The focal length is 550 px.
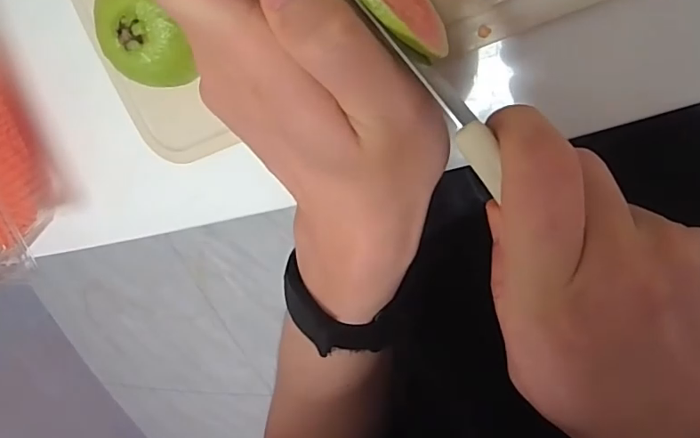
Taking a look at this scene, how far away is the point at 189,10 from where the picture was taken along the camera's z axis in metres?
0.15

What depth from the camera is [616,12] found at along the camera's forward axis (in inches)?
7.27

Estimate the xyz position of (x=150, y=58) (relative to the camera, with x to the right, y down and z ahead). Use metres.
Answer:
(-0.092, -0.070, 0.230)

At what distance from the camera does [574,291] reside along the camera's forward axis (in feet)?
0.46

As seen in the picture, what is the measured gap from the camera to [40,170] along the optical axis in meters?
0.35

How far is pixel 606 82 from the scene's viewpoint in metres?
0.20

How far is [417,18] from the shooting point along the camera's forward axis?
0.18 m

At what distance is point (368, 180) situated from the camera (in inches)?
7.34

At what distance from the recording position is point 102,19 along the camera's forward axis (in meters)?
0.23

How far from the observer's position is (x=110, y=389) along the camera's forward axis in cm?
237.3
